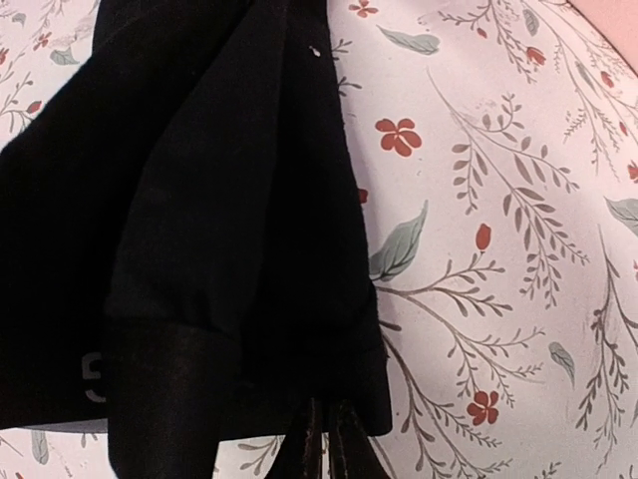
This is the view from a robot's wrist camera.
- estimated 3D distance, pixel <517, 40> to pixel <591, 54> (inches): 2.2
- range to pixel <591, 54> (inches): 5.1
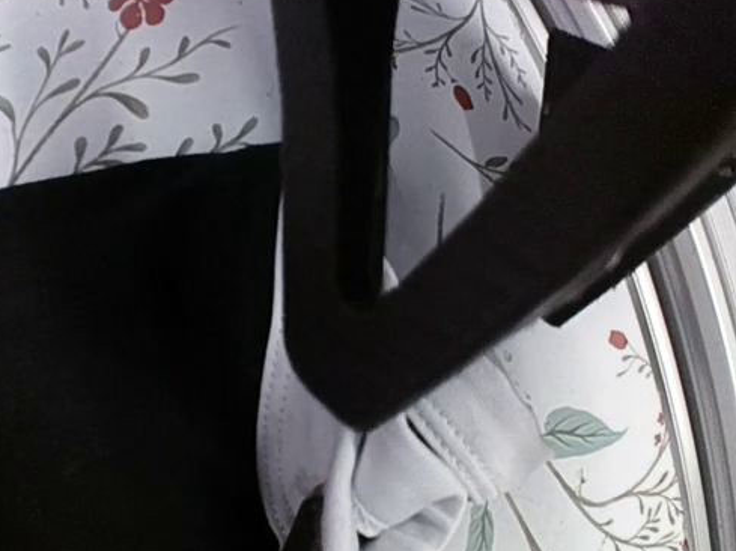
- estimated 3D distance, pixel <101, 334> to pixel <12, 194> (inches): 1.5
- range to pixel <23, 211> (inches): 3.5
